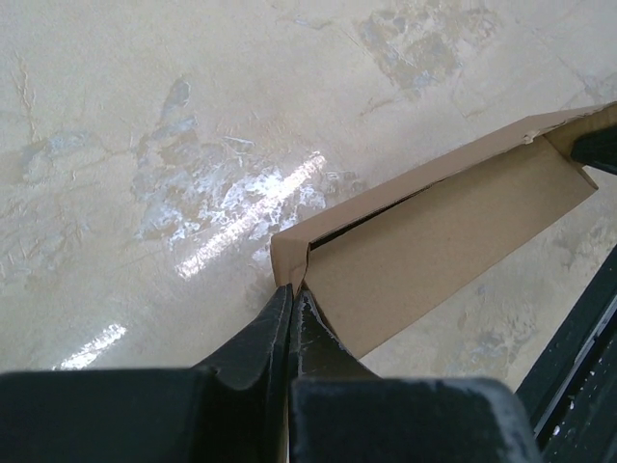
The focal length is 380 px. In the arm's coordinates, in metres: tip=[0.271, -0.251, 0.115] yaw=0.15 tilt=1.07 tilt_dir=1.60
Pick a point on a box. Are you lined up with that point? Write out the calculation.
Box: at (387, 255)
Spot straight below the gripper: (266, 305)
Offset right in the image ≈ 0.049 m
Offset up in the image ≈ 0.022 m
Image right, in the arm's axes = (cos(yaw), sin(yaw)) = (cos(0.15), sin(0.15)) = (0.989, 0.149)
Image up, in the arm's axes = (-sin(yaw), cos(yaw)) = (-0.149, 0.989)
Move = offset right × image right + offset up × image up = 0.049 × (0.989, 0.149) + 0.022 × (-0.149, 0.989) = (0.045, 0.029) m
Target = tip + move = (0.271, -0.251) + (0.045, 0.029) = (0.316, -0.222) m
Length of the move = √(0.045² + 0.029²) = 0.054 m
Lined up (within 0.02 m)? 0.054 ≥ 0.02, so no
